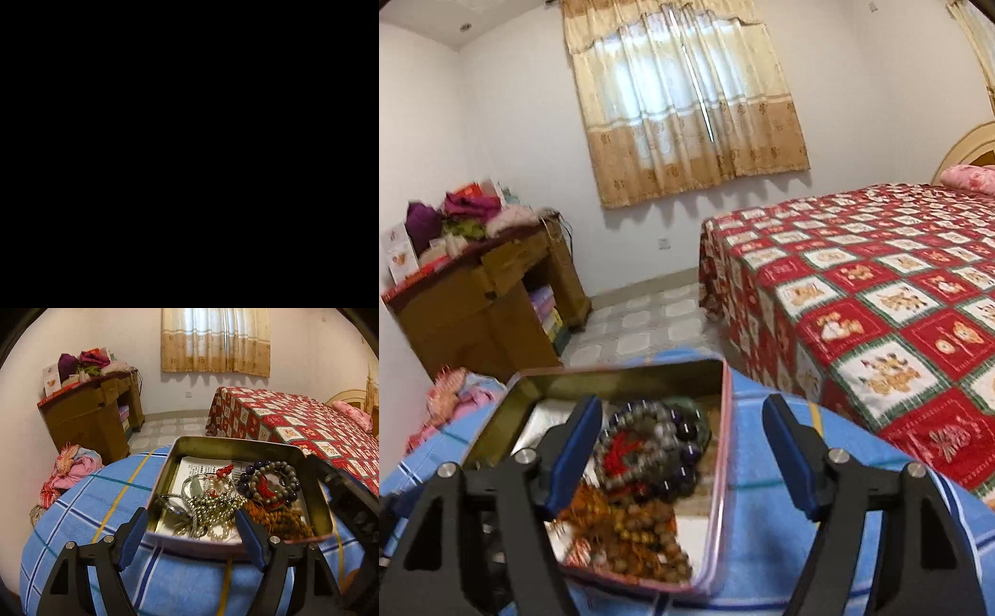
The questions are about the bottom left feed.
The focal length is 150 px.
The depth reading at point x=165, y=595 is ten centimetres.
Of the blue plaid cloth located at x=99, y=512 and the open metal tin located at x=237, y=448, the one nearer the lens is the blue plaid cloth.
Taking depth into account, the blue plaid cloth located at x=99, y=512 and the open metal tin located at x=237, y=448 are twenty-two centimetres apart.
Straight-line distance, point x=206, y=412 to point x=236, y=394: one hundred twenty-seven centimetres.
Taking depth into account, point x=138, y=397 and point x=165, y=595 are one hundred ninety-three centimetres apart.
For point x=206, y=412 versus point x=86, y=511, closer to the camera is point x=86, y=511.
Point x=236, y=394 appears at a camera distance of seventy-four centimetres.
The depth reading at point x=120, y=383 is one hundred six centimetres.
